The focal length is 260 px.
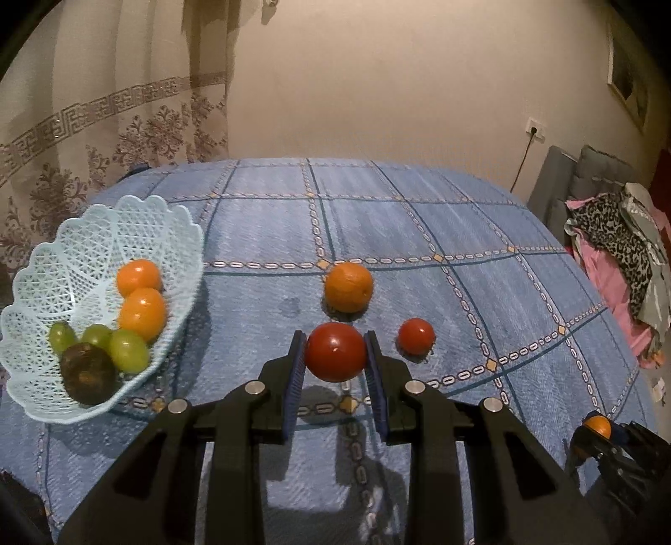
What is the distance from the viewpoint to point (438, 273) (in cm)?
24.9

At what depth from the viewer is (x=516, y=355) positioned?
18.4cm

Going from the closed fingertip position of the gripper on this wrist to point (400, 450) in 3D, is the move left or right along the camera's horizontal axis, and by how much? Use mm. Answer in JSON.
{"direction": "right", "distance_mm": 43}

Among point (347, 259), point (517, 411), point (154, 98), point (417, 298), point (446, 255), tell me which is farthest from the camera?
point (154, 98)

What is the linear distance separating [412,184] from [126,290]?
41.7 cm

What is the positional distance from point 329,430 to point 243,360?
0.242ft

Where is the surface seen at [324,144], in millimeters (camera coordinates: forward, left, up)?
(996, 33, 553)

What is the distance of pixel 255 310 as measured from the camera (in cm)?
19.4

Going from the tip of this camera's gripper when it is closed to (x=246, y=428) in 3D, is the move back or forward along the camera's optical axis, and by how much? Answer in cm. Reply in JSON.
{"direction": "back", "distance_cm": 7.1}

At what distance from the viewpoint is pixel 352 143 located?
1.005 meters

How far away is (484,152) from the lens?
1.047m

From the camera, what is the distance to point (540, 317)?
0.701ft

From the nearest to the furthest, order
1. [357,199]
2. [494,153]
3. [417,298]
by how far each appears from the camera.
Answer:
[417,298] < [357,199] < [494,153]

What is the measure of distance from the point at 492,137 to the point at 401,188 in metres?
1.083

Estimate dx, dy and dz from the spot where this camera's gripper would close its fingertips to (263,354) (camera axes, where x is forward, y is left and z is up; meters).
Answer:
(0.038, 0.047, -0.021)

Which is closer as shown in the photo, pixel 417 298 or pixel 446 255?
pixel 417 298

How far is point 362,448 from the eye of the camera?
0.429ft

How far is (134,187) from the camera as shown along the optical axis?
1.023ft

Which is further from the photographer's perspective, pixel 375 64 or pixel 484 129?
pixel 484 129

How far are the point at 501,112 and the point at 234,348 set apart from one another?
1448mm

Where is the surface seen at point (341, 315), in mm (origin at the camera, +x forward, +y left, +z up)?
(203, -7, -33)

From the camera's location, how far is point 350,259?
24.7 centimetres

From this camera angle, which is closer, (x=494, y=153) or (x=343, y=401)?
(x=343, y=401)

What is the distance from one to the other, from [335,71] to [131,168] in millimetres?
823

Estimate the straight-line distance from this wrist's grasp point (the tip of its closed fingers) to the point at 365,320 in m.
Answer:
0.076

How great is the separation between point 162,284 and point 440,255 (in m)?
0.281

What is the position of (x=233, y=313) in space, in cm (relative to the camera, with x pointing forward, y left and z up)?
(18.8, 7.6, -3.0)
